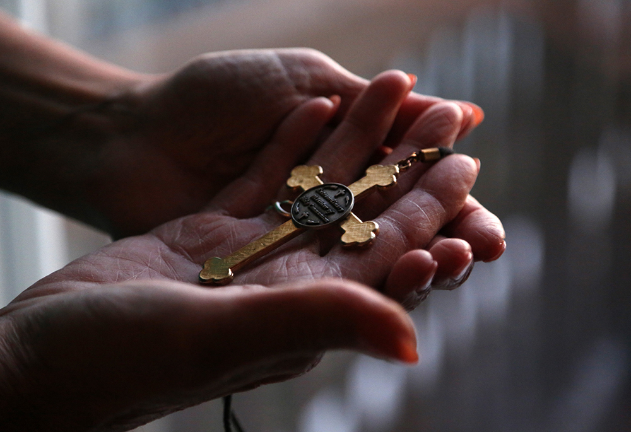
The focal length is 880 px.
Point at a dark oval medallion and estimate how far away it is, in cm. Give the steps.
Position in the image: (322, 205)
Endpoints: (291, 217), (352, 195)
Size in the image = sqrt((352 - 291)^2 + (217 - 195)^2) = 65 px
Physical size: about 2.2 cm
Distance from the camera = focal length * physical size / size in the image = 880 * 2.2 / 65 = 29.8 cm
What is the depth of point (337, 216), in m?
0.288
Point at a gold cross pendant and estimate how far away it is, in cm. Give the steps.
Position in the image: (318, 213)
Endpoints: (199, 277), (449, 149)
Size in the image = sqrt((449 - 199)^2 + (277 - 149)^2) = 281 px
Physical size: about 9.3 cm
Distance from the camera = focal length * physical size / size in the image = 880 * 9.3 / 281 = 29.1 cm
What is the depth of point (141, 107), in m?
0.355
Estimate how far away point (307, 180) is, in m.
0.314
